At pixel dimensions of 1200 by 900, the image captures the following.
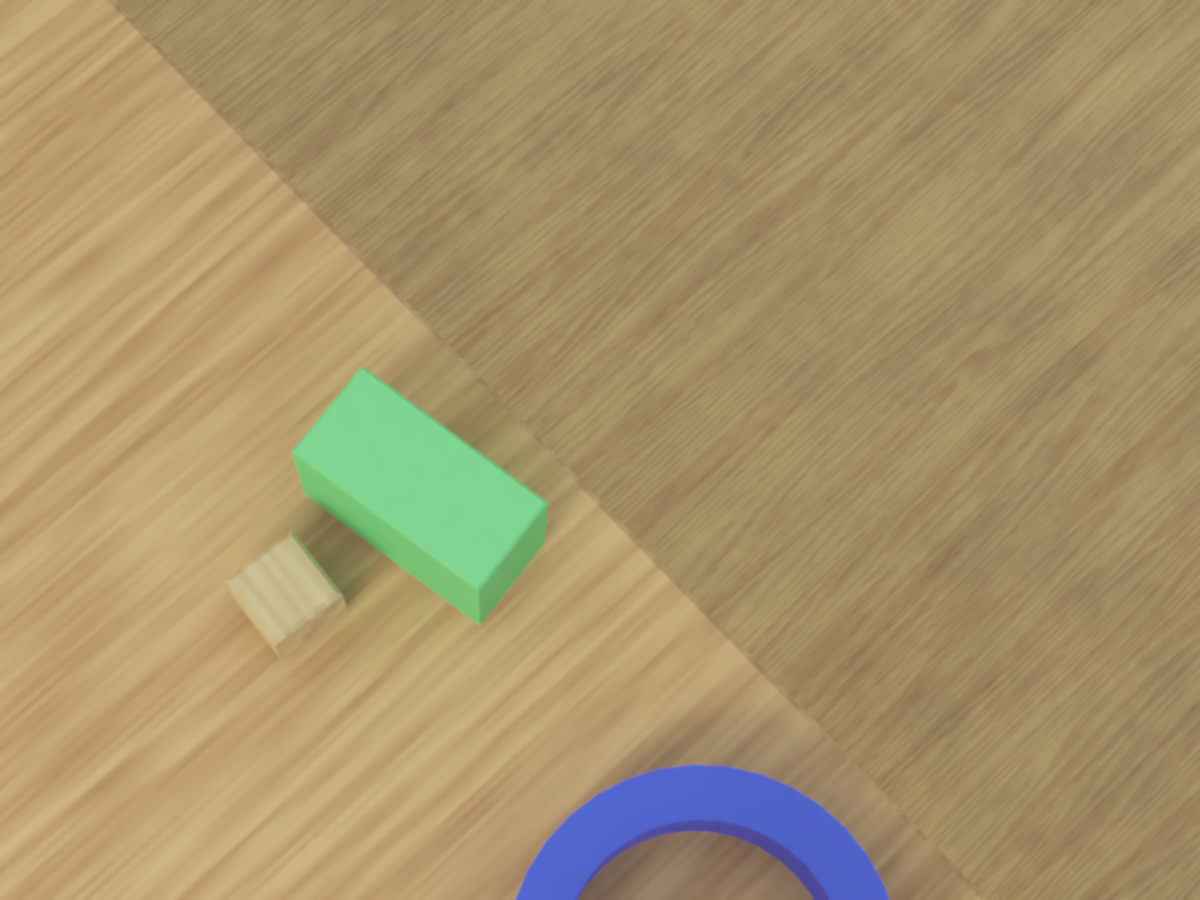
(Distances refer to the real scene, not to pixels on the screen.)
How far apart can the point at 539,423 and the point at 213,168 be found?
0.647 m

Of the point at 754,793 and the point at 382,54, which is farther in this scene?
the point at 382,54

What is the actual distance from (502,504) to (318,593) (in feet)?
0.193

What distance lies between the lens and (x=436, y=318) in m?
1.361

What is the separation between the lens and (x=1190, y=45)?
142.9 cm

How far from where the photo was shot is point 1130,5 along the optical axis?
1.435 m

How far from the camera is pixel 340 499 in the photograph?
64.8cm

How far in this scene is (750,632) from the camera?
1316 millimetres

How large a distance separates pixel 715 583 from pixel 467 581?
703 mm

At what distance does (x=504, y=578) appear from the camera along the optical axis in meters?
0.654

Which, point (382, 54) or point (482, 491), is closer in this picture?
point (482, 491)

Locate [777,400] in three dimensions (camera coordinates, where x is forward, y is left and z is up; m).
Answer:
(1.355, -0.102, 0.028)

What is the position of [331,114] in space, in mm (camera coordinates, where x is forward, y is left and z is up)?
(1393, 159, 199)

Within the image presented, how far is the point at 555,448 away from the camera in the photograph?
134.2 centimetres

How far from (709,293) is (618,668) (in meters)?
0.721

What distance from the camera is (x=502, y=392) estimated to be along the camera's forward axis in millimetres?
1350

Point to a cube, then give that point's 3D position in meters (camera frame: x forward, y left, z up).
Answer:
(286, 595), at (0.648, 0.086, -0.040)

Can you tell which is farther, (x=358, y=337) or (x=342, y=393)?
(x=358, y=337)
